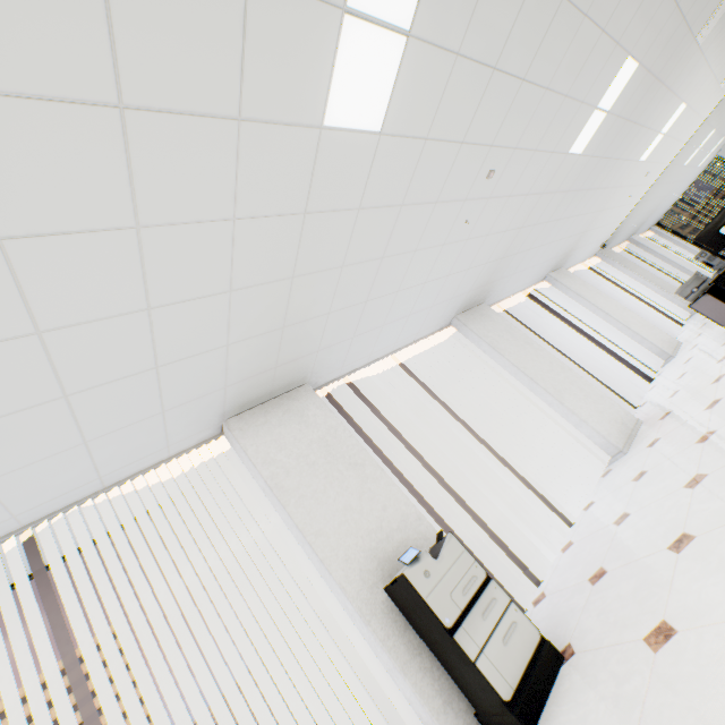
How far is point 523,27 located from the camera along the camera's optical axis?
8.45ft

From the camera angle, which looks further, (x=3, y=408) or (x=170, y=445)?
(x=170, y=445)

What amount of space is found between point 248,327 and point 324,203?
3.49 feet

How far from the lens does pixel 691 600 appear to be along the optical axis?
1894 millimetres

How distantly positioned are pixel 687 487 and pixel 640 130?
19.8ft

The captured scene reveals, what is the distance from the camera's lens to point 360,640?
2793mm

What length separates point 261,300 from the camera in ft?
8.70

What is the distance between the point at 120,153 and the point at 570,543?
484 cm

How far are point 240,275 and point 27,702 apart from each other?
11639 cm

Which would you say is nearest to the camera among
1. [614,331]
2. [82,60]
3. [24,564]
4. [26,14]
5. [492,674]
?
[26,14]

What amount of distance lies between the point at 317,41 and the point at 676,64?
6193mm

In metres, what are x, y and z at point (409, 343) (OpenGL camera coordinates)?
(0.69, 0.28, -5.36)

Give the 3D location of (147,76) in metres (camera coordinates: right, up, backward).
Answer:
(-0.83, 1.10, -1.40)

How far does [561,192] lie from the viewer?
5.36 m

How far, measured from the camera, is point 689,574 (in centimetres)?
206

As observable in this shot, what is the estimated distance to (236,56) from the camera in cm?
155

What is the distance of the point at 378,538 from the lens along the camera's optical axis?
3068 millimetres

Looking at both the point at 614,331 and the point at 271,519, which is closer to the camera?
the point at 271,519

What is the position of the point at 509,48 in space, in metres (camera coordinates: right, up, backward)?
(1.06, 2.27, -2.61)

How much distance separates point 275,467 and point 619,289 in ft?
39.0

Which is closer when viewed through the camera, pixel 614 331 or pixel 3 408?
pixel 3 408

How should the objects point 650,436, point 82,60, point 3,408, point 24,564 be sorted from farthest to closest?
point 650,436 > point 24,564 > point 3,408 > point 82,60

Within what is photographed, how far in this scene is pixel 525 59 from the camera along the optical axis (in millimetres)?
2812
